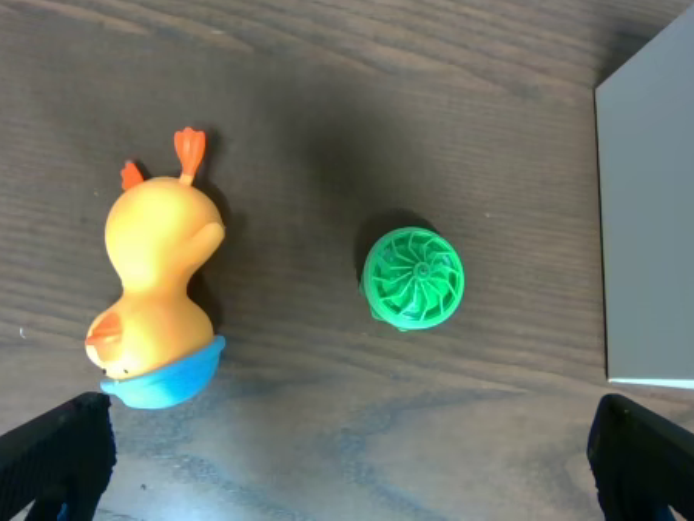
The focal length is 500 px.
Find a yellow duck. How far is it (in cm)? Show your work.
Position in the image: (153, 346)
Edges: (153, 407), (156, 178)
Size in pixels = √((156 - 153)² + (407 - 178)²) = 229 px
Actual size ≈ 10.1 cm
Distance = focal length · actual size / size in pixels = 500 · 10.1 / 229 = 22.1 cm
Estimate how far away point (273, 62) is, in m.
0.296
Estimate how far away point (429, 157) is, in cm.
29.6
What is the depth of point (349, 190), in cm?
28.4
